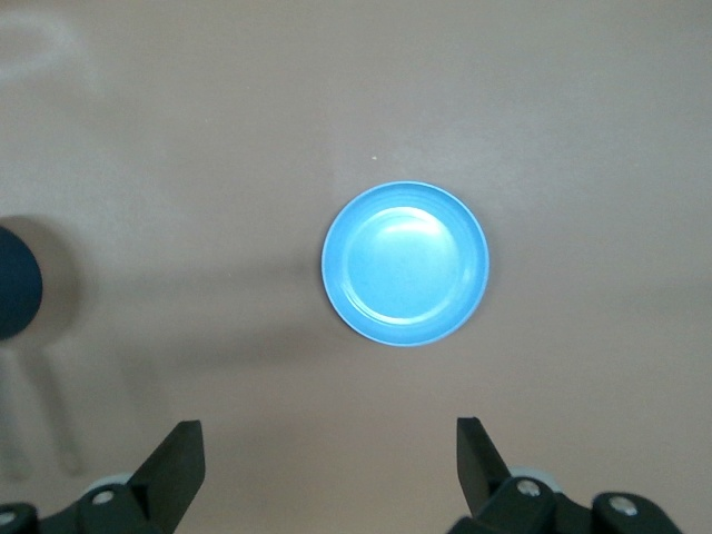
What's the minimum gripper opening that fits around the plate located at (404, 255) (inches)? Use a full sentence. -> The plate located at (404, 255) is roughly 7.9 in across.
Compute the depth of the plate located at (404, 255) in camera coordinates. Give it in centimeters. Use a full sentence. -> The z-distance from the camera to the plate located at (404, 255) is 52.8 cm.
